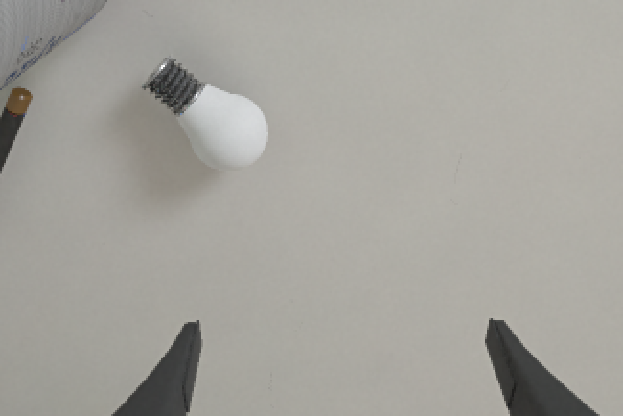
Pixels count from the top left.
Query: sideways + vertical offset from gripper axis to the bulb near (211,117)
[centimeters] No need to be exact.
Result: 4 left / 1 up
Query: the depth at the bulb near (211,117), in centimeters? No need to be exact. Number only.
Result: 22
